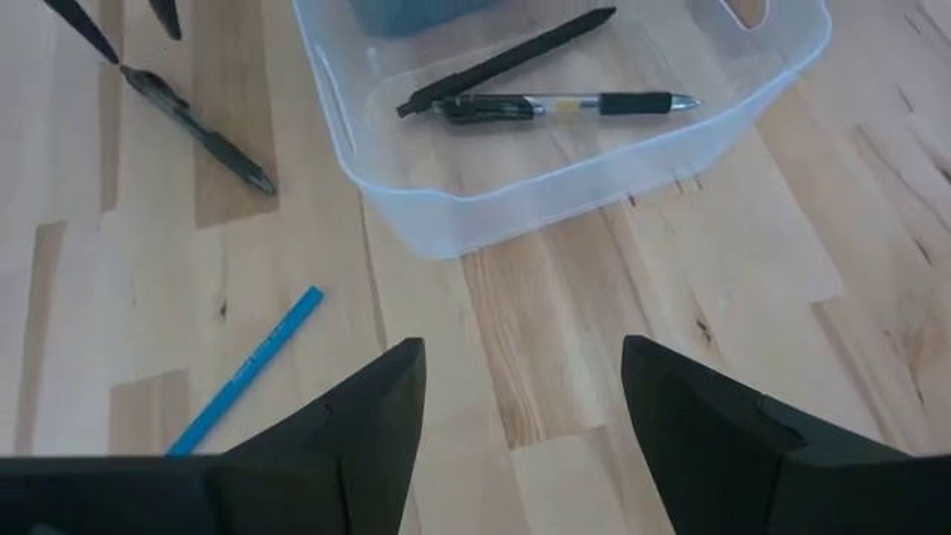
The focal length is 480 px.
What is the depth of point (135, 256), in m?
0.250
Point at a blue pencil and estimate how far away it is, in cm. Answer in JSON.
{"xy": [242, 378], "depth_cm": 22.1}
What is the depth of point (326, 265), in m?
0.243
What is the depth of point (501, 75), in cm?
28.2
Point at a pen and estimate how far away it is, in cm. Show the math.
Pixel: (464, 109)
Edges: (437, 110), (699, 100)
Size in pixels = sqrt((699 - 437)^2 + (110 - 100)^2) = 262 px
Real size: about 14.3 cm
Depth = focal length * real size / size in pixels = 480 * 14.3 / 262 = 26.2 cm
